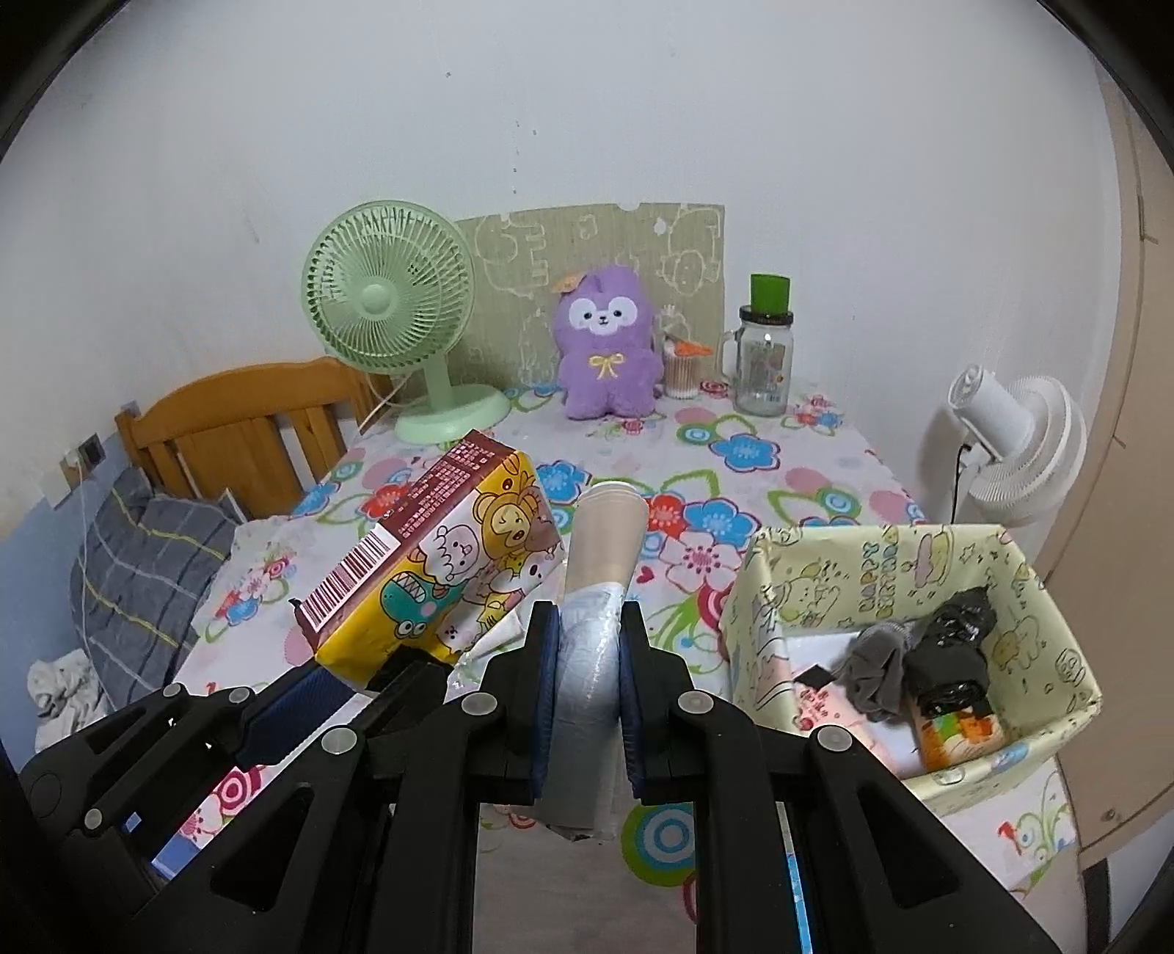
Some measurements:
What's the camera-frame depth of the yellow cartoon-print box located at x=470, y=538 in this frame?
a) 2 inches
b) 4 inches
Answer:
b
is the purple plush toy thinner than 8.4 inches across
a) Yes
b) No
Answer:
a
